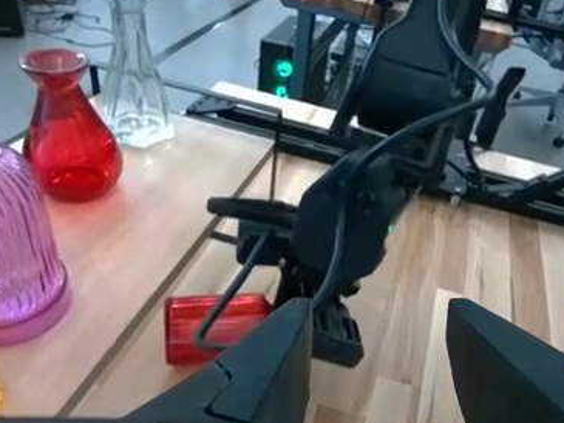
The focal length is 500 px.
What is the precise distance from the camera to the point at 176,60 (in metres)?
3.266

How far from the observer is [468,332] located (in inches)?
3.41

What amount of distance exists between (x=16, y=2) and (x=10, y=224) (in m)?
3.550

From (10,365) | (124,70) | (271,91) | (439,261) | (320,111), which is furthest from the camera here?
(271,91)

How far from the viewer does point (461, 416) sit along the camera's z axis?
0.431 m

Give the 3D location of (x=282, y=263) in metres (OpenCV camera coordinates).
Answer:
(0.001, 0.040, 0.388)

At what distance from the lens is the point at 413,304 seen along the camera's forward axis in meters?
0.540

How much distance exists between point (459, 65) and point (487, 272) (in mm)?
343

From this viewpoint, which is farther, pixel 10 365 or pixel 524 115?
pixel 524 115

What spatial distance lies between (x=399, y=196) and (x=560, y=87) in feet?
11.777

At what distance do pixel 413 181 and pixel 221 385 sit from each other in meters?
0.293

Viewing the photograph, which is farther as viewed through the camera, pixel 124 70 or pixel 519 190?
pixel 519 190

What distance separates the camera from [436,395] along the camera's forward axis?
1.467 feet

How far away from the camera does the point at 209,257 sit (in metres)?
0.580

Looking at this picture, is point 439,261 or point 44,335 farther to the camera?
point 439,261

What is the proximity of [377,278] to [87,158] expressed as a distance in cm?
33.3

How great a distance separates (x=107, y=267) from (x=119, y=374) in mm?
146

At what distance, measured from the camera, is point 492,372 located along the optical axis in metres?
0.077

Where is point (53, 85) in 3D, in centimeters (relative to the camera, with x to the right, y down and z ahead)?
(-15.2, -8.4, 36.0)

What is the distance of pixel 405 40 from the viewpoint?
338 mm

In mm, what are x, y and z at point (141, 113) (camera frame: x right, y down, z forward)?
(-126, -89, 480)

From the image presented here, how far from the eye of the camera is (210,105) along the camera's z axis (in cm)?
83.6

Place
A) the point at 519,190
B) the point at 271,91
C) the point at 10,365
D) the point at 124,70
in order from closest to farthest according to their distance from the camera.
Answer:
the point at 10,365 < the point at 124,70 < the point at 519,190 < the point at 271,91
